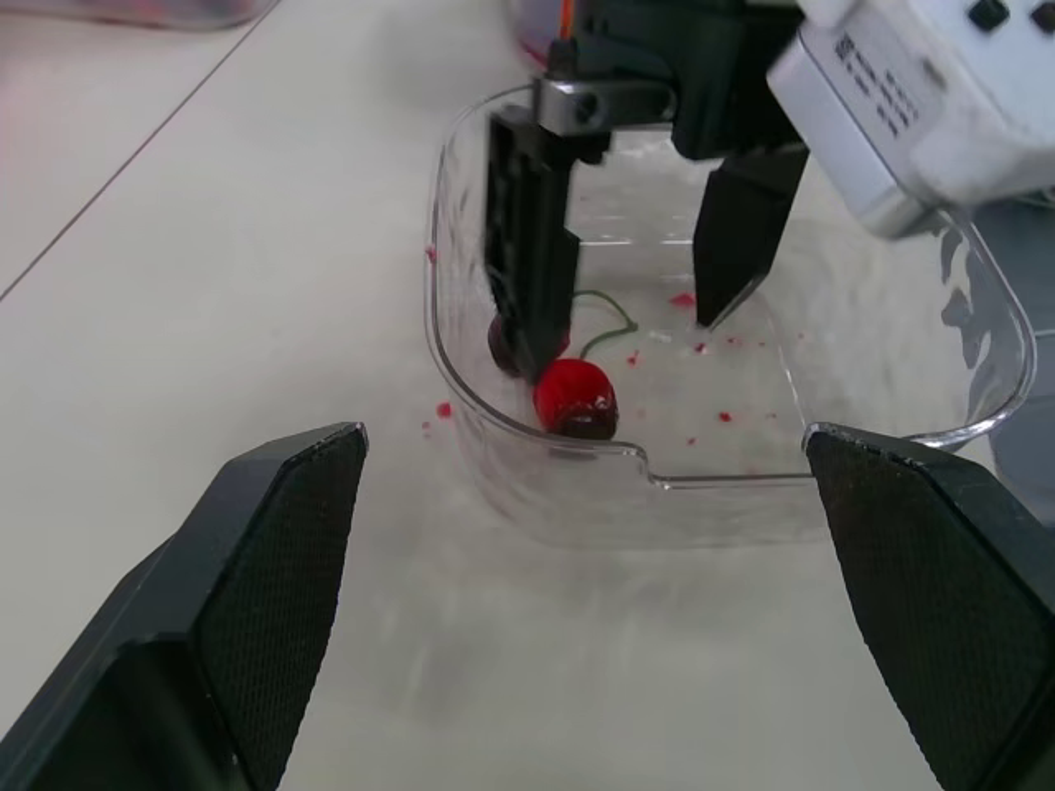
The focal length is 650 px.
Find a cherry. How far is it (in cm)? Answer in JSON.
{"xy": [572, 396], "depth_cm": 22.0}
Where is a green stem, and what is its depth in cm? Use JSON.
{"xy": [587, 346], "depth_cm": 25.6}
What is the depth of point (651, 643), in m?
0.193
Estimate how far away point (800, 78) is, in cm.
10.7
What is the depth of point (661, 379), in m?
0.248
